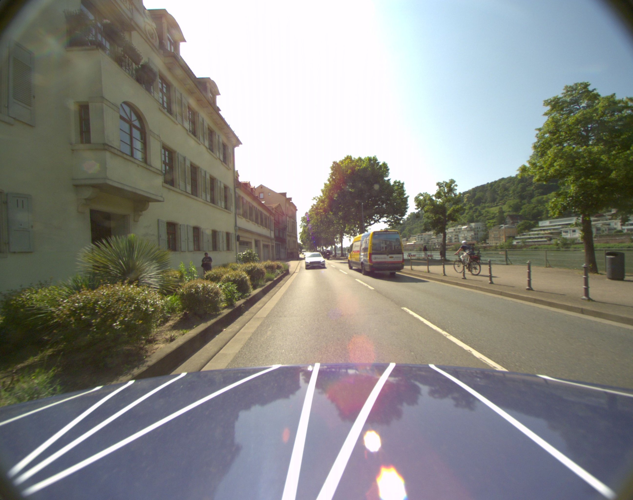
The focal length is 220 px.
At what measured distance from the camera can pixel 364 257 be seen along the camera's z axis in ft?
42.9

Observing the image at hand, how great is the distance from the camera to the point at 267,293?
8533 millimetres

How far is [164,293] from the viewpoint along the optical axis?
412 centimetres

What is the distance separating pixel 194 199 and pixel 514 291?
50.9 ft

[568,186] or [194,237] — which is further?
[194,237]

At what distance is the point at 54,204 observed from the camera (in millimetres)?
6281

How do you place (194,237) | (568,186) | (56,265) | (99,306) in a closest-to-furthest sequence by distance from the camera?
1. (99,306)
2. (56,265)
3. (568,186)
4. (194,237)

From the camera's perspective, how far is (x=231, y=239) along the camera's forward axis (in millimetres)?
18152

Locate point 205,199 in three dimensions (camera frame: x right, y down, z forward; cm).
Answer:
(-720, -341, 1428)

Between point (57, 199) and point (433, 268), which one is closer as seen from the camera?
point (57, 199)

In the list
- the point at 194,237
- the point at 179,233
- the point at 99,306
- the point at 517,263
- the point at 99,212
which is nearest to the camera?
the point at 99,306

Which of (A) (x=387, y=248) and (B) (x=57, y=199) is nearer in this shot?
(B) (x=57, y=199)

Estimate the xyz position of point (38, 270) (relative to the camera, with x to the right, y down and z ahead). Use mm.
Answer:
(-7384, 469, 5874)

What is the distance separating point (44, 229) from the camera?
6.05 meters

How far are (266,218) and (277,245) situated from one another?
470 inches

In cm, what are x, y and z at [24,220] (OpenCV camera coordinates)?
(-740, -80, 561)

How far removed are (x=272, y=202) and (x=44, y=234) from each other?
4694 cm

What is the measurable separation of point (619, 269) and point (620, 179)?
122 inches

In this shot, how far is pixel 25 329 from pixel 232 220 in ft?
53.3

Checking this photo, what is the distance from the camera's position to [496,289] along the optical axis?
799 centimetres

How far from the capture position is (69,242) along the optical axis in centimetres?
663

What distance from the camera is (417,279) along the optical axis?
11715mm

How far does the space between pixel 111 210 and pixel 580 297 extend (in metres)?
15.1
